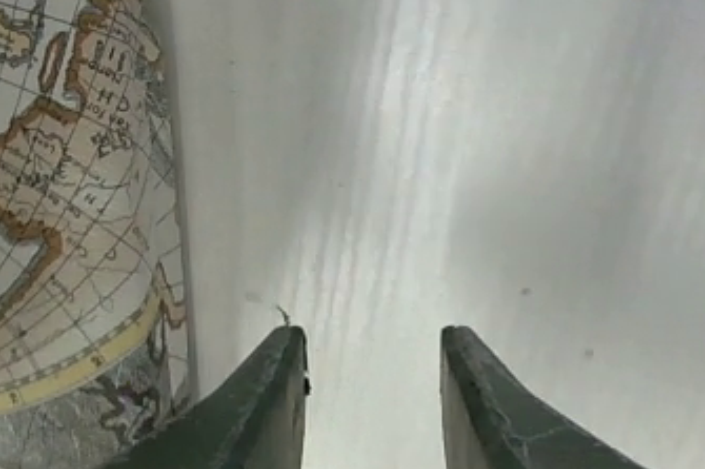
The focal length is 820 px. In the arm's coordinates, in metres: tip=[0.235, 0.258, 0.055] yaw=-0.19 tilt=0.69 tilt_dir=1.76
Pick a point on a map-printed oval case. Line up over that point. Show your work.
Map-printed oval case: at (26, 57)
Spot straight below the gripper: (434, 270)
Error right in the picture ≈ -0.081 m
Error up in the picture ≈ 0.049 m
Picture right, in the arm's axes = (cos(yaw), sin(yaw)) = (cos(-0.19), sin(-0.19)) = (0.982, -0.189)
Picture up, in the arm's axes = (-sin(yaw), cos(yaw)) = (0.189, 0.982)
Move = error right * picture right + error up * picture up = -0.081 * (0.982, -0.189) + 0.049 * (0.189, 0.982) = (-0.070, 0.063) m
New position = tip + move = (0.235, 0.258) + (-0.070, 0.063) = (0.165, 0.321) m
Length of the move = sqrt((-0.070)^2 + 0.063^2) = 0.094 m
Lined up already (within 0.02 m)? 0.094 >= 0.02, so no
